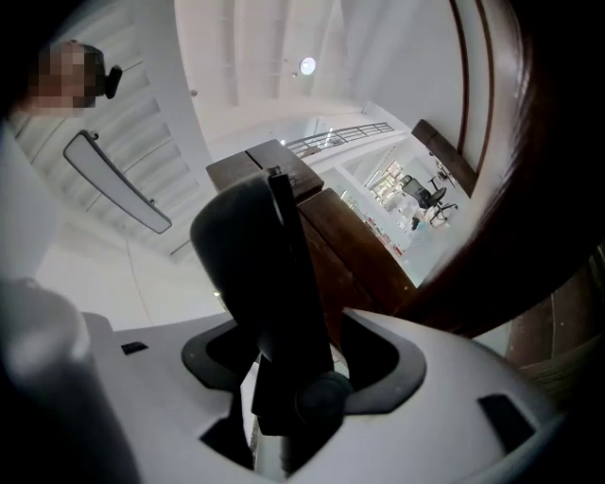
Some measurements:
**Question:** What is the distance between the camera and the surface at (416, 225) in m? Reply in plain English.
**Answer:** Roughly 3.19m from the viewpoint.

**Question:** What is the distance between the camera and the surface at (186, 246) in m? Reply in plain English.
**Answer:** Roughly 2.07m from the viewpoint.

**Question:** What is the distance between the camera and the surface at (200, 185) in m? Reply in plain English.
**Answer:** Roughly 1.44m from the viewpoint.

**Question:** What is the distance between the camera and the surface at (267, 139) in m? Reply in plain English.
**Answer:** Roughly 3.68m from the viewpoint.

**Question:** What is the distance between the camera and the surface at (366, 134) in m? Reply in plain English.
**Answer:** Roughly 3.93m from the viewpoint.

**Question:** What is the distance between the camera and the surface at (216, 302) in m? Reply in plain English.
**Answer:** Roughly 2.63m from the viewpoint.

